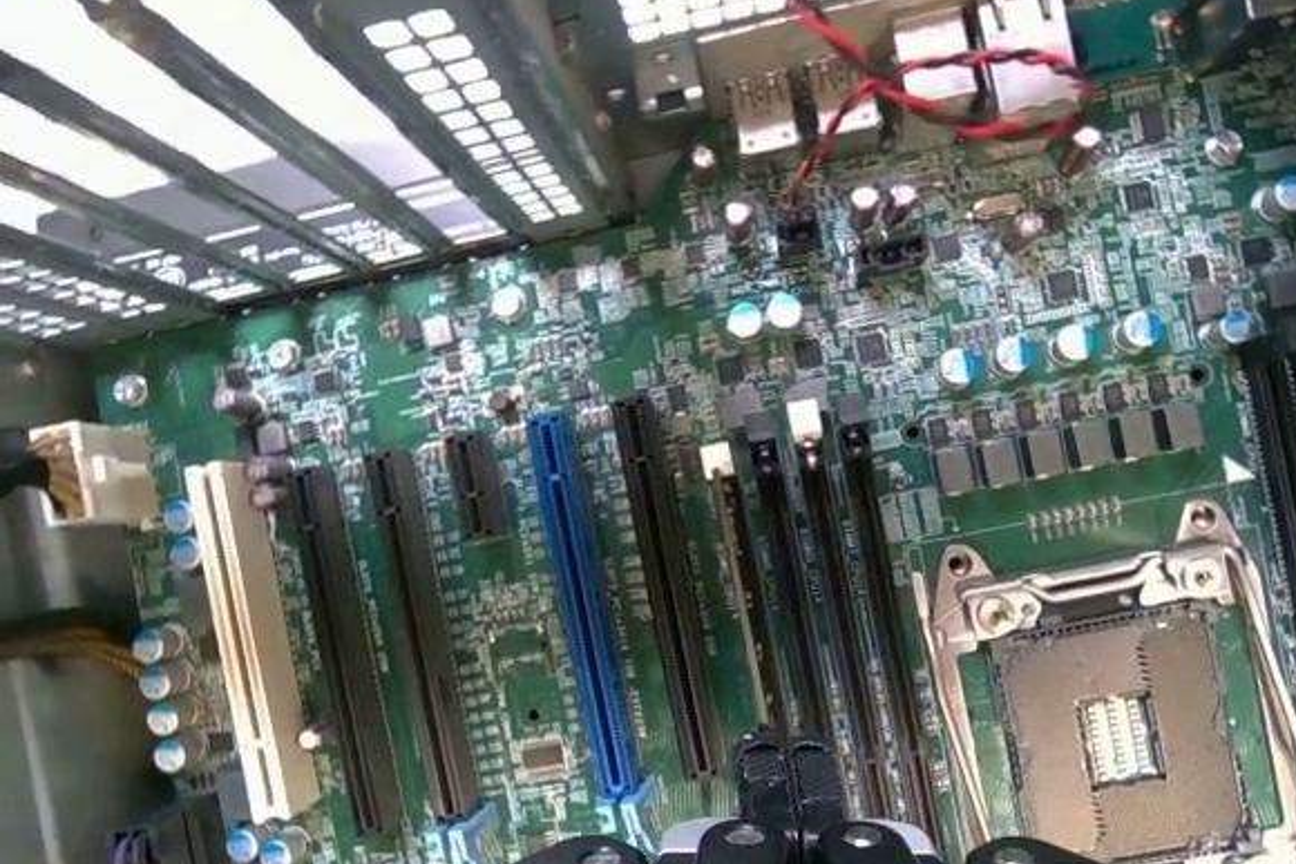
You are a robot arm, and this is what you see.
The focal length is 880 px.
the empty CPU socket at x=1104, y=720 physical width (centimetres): 5
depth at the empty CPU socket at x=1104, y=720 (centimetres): 20
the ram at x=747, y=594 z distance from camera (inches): 8
